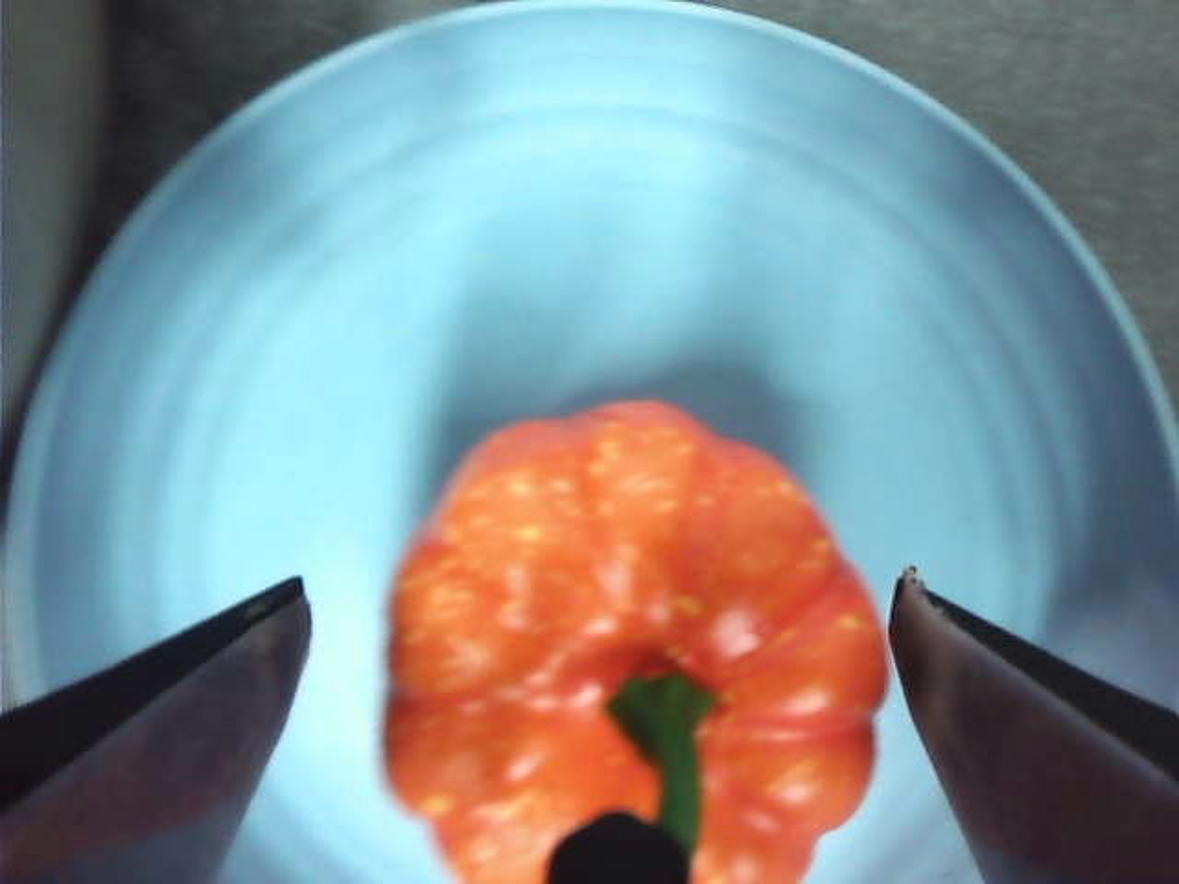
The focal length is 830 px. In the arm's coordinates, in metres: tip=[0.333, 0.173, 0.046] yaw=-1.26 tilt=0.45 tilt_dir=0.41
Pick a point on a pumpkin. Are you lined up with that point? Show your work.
Pumpkin: at (636, 610)
Going straight down, the gripper lands at: (603, 600)
Error right in the picture ≈ 0.006 m
Error up in the picture ≈ 0.002 m
Picture right, in the arm's axes = (cos(yaw), sin(yaw)) = (cos(-1.26), sin(-1.26)) = (0.306, -0.952)
Picture up, in the arm's axes = (-sin(yaw), cos(yaw)) = (0.952, 0.306)
Move = error right × picture right + error up × picture up = 0.006 × (0.306, -0.952) + 0.002 × (0.952, 0.306) = (0.004, -0.005) m
New position = tip + move = (0.333, 0.173) + (0.004, -0.005) = (0.337, 0.168) m
Length of the move = √(0.004² + (-0.005)²) = 0.006 m
Lined up (within 0.02 m)? 0.006 < 0.02, so yes
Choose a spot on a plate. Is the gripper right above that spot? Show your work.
Plate: at (555, 242)
Going straight down, the gripper lands at: (603, 600)
Error right in the picture ≈ -0.012 m
Error up in the picture ≈ 0.068 m
Picture right, in the arm's axes = (cos(yaw), sin(yaw)) = (cos(-1.26), sin(-1.26)) = (0.306, -0.952)
Picture up, in the arm's axes = (-sin(yaw), cos(yaw)) = (0.952, 0.306)
Move = error right × picture right + error up × picture up = -0.012 × (0.306, -0.952) + 0.068 × (0.952, 0.306) = (0.061, 0.032) m
New position = tip + move = (0.333, 0.173) + (0.061, 0.032) = (0.394, 0.205) m
Length of the move = √(0.061² + 0.032²) = 0.069 m
Lined up (within 0.02 m)? 0.069 ≥ 0.02, so no
